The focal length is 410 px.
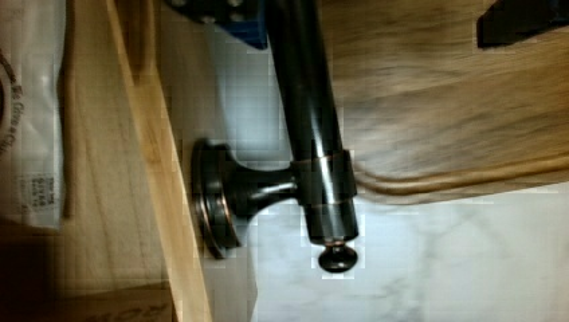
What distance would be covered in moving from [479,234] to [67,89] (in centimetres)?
24.6

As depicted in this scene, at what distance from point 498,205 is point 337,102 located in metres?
0.116

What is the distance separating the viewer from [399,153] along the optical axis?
23.5cm

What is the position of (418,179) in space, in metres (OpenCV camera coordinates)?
(0.073, 0.013, 0.237)

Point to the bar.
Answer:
(309, 114)

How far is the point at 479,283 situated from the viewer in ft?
0.836

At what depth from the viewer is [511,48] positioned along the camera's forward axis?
0.226 m

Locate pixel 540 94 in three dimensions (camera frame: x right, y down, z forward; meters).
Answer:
(0.137, -0.034, 0.228)

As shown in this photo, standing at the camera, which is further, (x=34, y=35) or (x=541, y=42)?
(x=541, y=42)

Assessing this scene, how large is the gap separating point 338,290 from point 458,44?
0.161 meters

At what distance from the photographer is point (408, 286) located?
10.12 inches

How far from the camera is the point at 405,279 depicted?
257mm

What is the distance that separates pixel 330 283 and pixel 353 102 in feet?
0.372

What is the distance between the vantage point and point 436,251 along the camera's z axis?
25.4cm

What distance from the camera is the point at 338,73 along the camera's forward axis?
0.233m

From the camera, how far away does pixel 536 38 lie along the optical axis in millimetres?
225
